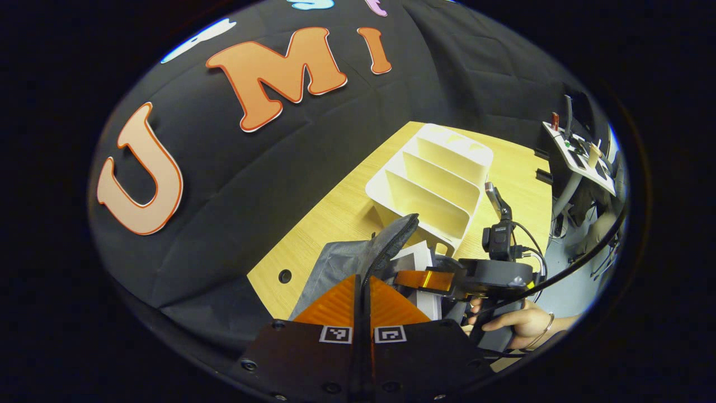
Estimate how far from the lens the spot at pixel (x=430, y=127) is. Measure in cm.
49.2 centimetres.
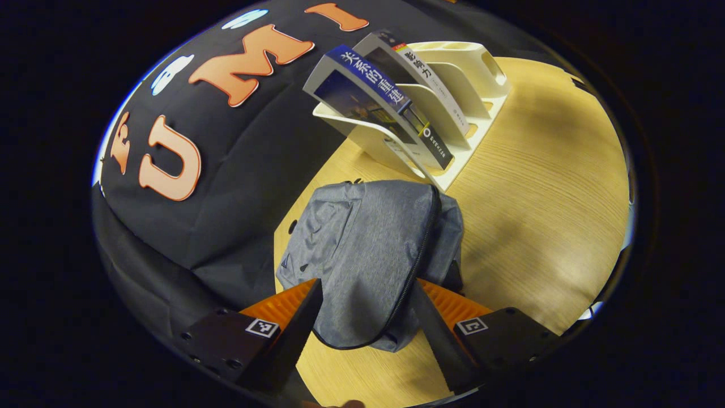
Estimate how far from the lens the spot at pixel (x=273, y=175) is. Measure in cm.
59.9 centimetres.
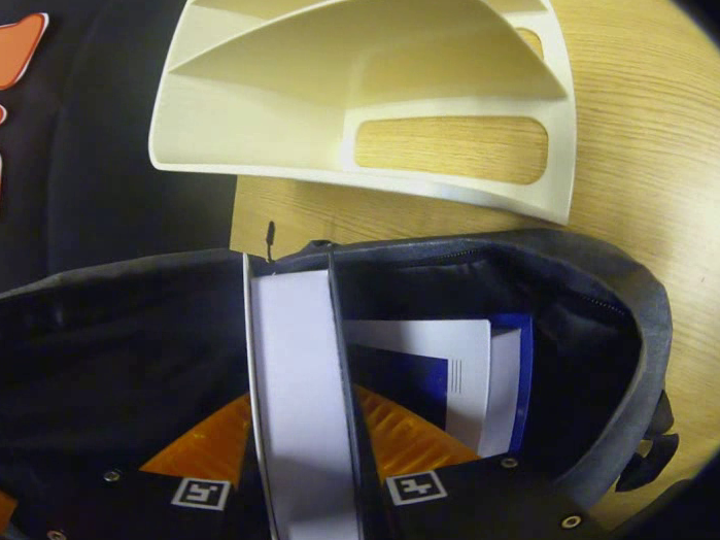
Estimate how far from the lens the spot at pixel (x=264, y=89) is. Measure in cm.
23.9 centimetres.
